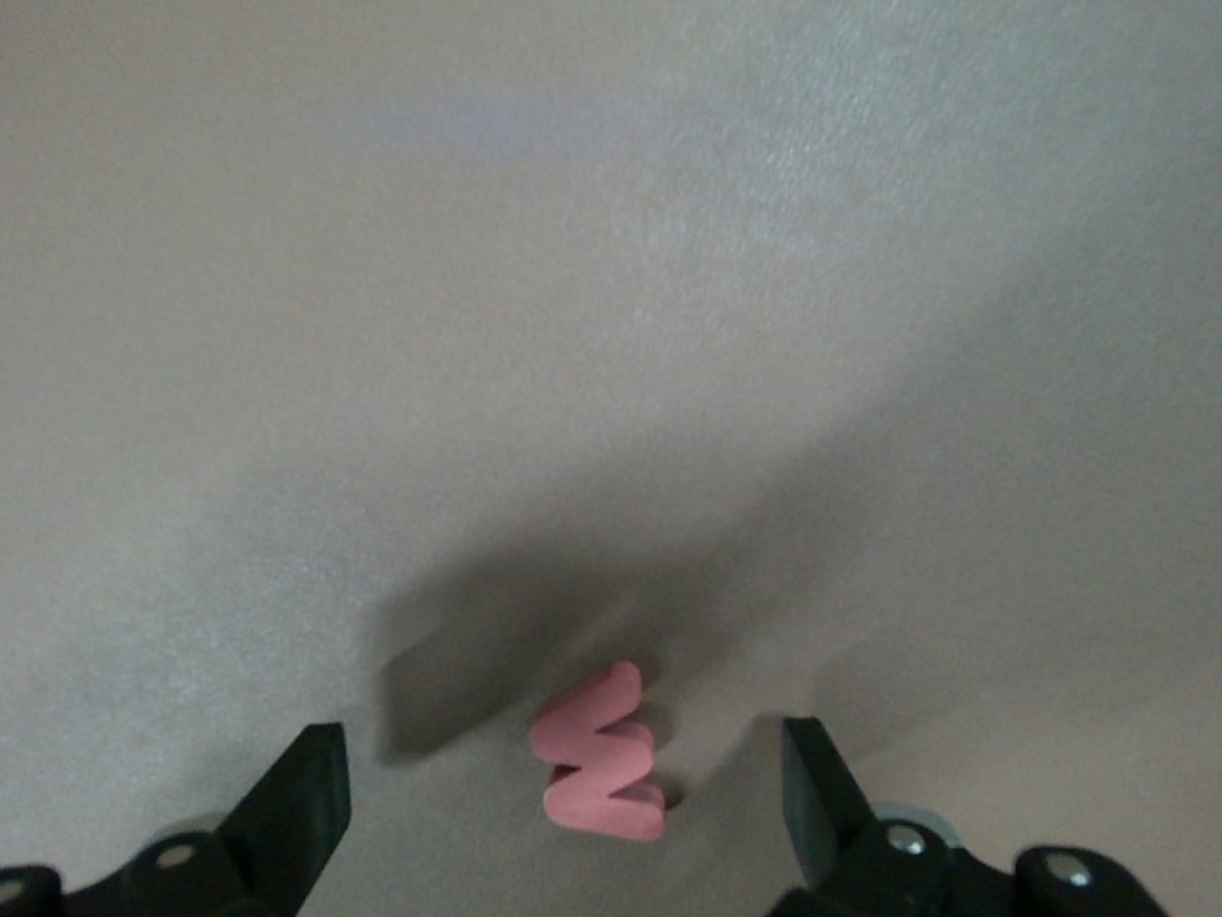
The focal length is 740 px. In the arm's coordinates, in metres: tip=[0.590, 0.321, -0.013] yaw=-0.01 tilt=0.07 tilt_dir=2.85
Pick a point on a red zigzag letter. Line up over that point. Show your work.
Red zigzag letter: pixel (600, 793)
Going straight down, the gripper lands at: (566, 730)
Gap right in the image ≈ 0.008 m
Gap up in the image ≈ -0.006 m
Image right, in the arm's axes = (cos(yaw), sin(yaw)) = (cos(-0.01), sin(-0.01)) = (1.000, -0.010)
Image up, in the arm's axes = (-sin(yaw), cos(yaw)) = (0.010, 1.000)
Move = gap right × image right + gap up × image up = 0.008 × (1.000, -0.010) + (-0.006) × (0.010, 1.000) = (0.008, -0.006) m
New position = tip + move = (0.590, 0.321) + (0.008, -0.006) = (0.598, 0.315) m
Length of the move = √(0.008² + (-0.006)²) = 0.010 m
Lined up before moving (within 0.02 m)? 0.010 < 0.02, so yes
